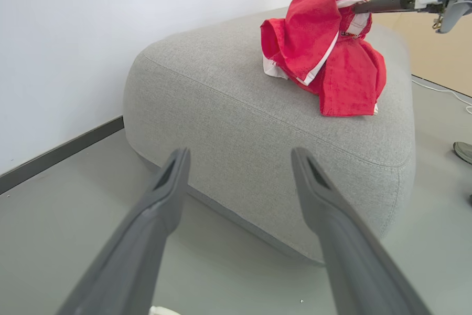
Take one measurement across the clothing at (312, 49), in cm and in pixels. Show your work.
Actual size: about 17.4 cm
Edges: (263, 54), (371, 45)
Size in pixels = sqrt((371 - 263)^2 + (54 - 45)^2) = 108 px
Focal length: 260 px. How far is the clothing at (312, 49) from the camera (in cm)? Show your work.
Depth = focal length * actual size / size in pixels = 260 * 17.4 / 108 = 41.9 cm
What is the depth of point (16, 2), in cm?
43.8
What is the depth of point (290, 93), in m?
0.427
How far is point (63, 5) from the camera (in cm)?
50.7
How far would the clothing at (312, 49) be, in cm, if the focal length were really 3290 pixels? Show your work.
Depth = focal length * actual size / size in pixels = 3290 * 17.4 / 108 = 530.1 cm
